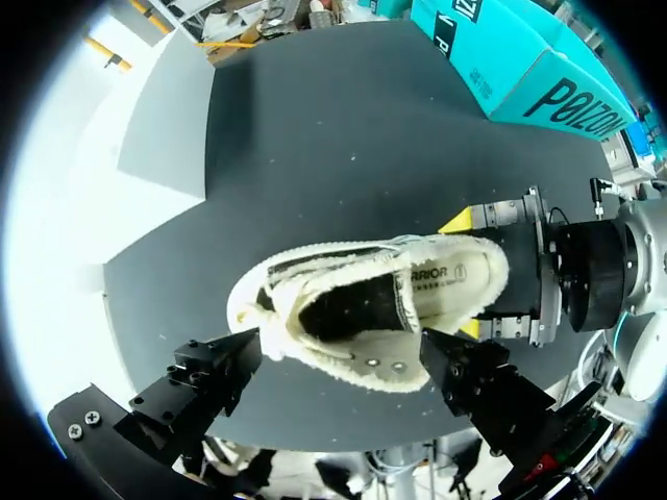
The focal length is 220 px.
Compute the depth of the spot at (498,350) in camera coordinates. Answer in mm.
Answer:
approximately 67 mm
Compute the depth of the spot at (454,398) in camera coordinates. Answer in mm.
Answer:
approximately 65 mm
Compute the depth of the spot at (172,303) in camera coordinates. Answer in mm.
Answer:
approximately 243 mm
Compute the depth of the spot at (357,393) in camera coordinates. Answer in mm.
Answer:
approximately 217 mm
Compute the depth of the spot at (223,409) in camera coordinates. Answer in mm.
Answer:
approximately 63 mm
Compute the depth of the spot at (393,436) in camera coordinates. Answer in mm.
Answer:
approximately 213 mm
What depth would a depth sensor at the camera report for the spot at (256,227) (mm)?
Answer:
approximately 228 mm
